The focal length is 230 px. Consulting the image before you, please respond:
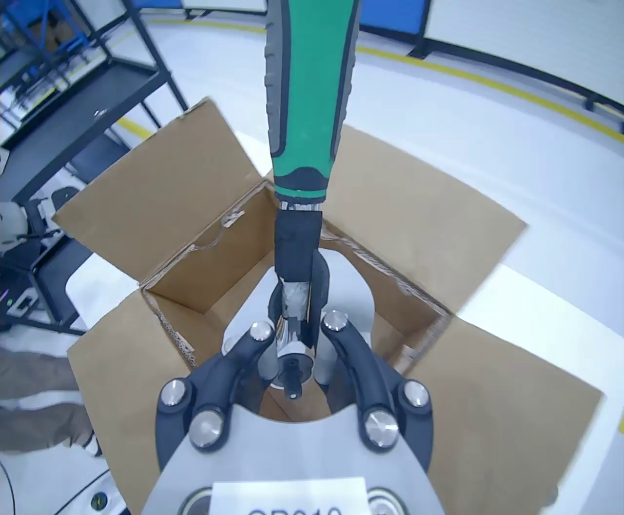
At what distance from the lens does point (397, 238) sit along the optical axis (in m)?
0.268

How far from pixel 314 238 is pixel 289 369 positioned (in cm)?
6.3

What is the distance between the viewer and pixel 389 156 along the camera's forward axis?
28.8 centimetres

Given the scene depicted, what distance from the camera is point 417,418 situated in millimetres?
62

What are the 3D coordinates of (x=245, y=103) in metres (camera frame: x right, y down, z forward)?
(-0.411, -1.112, 1.625)

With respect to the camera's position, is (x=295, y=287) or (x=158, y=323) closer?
(x=295, y=287)

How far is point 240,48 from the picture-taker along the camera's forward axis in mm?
1954

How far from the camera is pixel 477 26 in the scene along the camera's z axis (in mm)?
1310

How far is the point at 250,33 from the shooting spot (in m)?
2.035

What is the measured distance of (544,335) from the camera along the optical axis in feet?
1.135

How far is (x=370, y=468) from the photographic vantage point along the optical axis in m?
0.051

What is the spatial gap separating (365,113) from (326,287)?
1708mm

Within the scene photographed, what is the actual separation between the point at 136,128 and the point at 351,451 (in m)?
2.201

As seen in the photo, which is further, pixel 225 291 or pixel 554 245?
pixel 554 245

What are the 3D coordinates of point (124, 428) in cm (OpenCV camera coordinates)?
(-18.2, 17.2, 23.2)

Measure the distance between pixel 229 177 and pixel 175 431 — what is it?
31.6 cm

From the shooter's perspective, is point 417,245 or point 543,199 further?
point 543,199

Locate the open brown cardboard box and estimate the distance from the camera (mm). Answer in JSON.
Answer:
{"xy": [195, 264], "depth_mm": 355}
